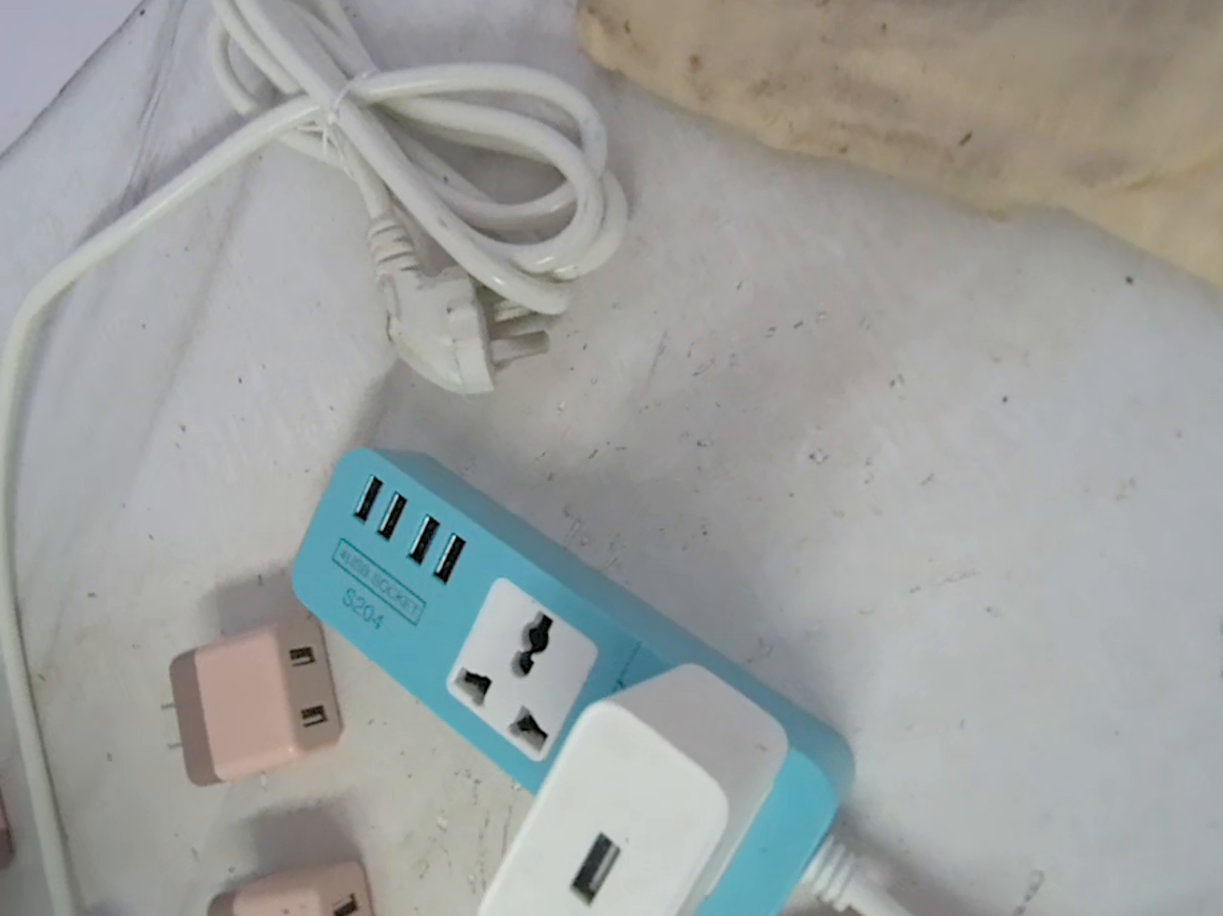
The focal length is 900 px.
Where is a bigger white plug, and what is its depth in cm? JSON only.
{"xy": [672, 758], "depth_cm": 16.1}
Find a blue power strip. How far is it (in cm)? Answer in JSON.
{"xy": [432, 579], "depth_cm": 24.9}
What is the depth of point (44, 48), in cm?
34.8
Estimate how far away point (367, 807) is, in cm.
29.3
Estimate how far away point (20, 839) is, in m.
0.37
